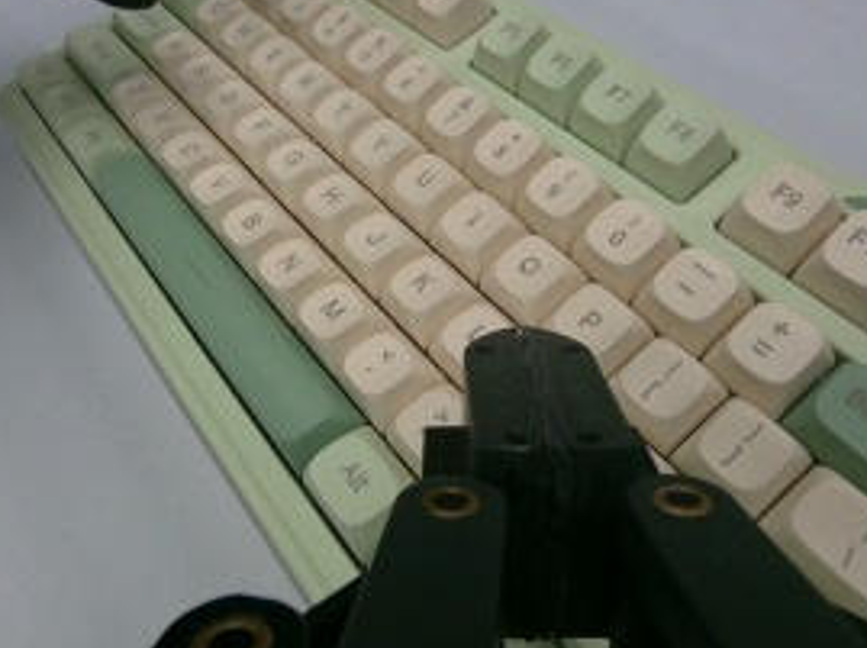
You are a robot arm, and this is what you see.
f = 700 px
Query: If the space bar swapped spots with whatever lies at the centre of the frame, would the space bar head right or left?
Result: right
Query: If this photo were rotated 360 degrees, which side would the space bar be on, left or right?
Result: left
